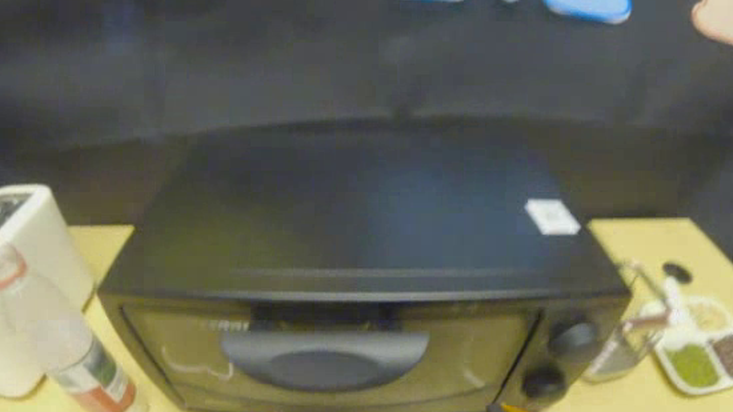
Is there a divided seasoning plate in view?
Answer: yes
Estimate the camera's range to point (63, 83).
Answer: about 0.449 meters
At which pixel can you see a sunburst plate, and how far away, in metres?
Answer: I don't see any sunburst plate in this image.
